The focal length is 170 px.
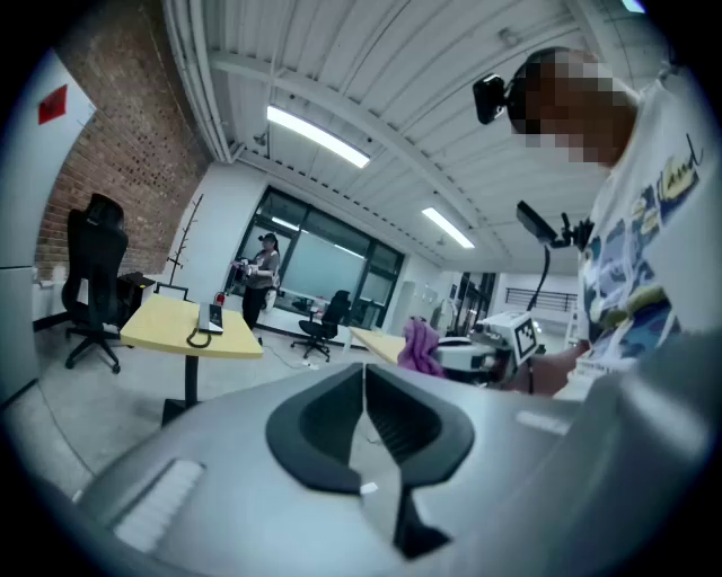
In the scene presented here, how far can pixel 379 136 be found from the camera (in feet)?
4.501

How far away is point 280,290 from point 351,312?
161.7 cm

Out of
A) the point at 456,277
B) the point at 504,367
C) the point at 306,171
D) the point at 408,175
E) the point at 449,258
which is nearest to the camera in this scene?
the point at 504,367

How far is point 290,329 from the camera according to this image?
3.086m

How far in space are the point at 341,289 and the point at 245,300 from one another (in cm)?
192.7

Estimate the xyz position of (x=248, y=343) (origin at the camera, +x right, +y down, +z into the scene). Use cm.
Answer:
(-55.5, 29.5, 71.2)

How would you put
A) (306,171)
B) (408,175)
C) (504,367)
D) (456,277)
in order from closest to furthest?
1. (504,367)
2. (408,175)
3. (306,171)
4. (456,277)

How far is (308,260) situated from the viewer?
130.64 inches

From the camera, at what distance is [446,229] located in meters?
2.333

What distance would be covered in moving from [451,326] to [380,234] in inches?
132.45

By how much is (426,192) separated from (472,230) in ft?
3.585

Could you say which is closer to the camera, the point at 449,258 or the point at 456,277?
the point at 449,258

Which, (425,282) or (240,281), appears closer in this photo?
(240,281)

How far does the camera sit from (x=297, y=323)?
315.5 cm

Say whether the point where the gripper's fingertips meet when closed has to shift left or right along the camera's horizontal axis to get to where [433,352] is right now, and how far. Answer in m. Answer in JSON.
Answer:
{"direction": "right", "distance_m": 0.090}

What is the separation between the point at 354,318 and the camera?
3884 mm

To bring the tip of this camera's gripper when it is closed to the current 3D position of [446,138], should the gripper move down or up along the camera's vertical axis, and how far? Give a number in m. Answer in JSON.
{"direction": "up", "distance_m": 1.505}

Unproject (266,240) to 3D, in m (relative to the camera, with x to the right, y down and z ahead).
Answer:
(-1.347, -0.595, 2.168)

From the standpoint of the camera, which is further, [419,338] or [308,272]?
[308,272]

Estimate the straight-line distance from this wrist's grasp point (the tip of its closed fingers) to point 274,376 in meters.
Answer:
2.077

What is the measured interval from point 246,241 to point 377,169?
100.45 inches

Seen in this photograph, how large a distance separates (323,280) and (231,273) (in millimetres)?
1767

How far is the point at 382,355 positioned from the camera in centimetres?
126.1

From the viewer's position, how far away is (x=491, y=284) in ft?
21.870

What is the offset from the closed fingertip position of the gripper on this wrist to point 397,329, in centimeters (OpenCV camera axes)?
(75.9, 98.0, 351.5)

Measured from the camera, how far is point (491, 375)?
21.1 cm

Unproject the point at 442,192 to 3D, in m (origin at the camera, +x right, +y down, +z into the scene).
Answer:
(0.986, -1.123, 1.843)
